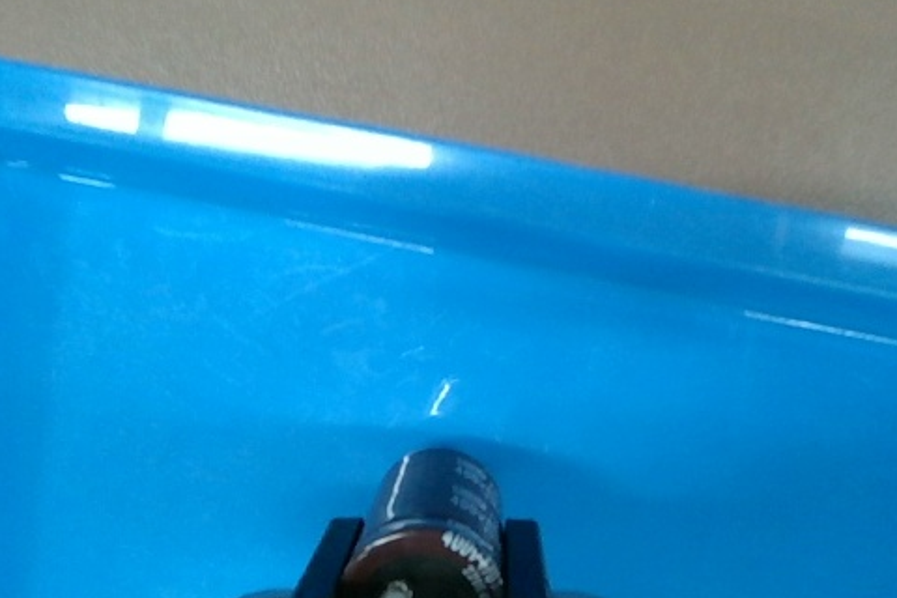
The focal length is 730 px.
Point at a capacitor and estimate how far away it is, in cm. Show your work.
Location: (428, 565)
Edges: (348, 565), (501, 565)
Size in pixels = 501 - 348 = 153 px
Actual size: about 2.8 cm
Distance from the camera = focal length * actual size / size in pixels = 730 * 2.8 / 153 = 13.4 cm
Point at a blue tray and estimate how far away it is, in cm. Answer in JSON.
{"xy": [156, 344], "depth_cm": 18.6}
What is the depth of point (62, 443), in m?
0.19
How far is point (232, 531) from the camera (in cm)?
19.3
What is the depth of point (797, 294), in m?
0.16
